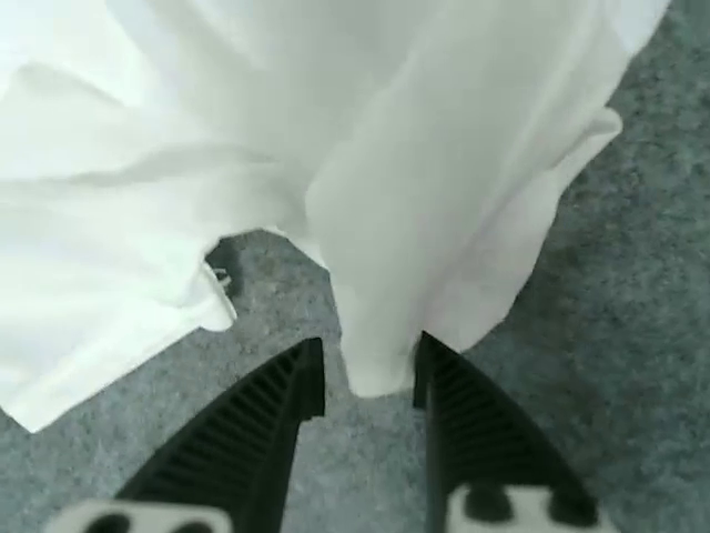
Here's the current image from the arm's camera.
Seen from the camera, pixel 324,501 lies at a depth of 198 millimetres.
From the lens, pixel 37,513 is about 213 millimetres away.
Between pixel 57,463 and pixel 251,430, the one more in the foreground is pixel 251,430.
The image puts pixel 539,514 at a depth of 72 millimetres.
The actual distance between pixel 672,446 and pixel 324,501 is close to 129 millimetres.
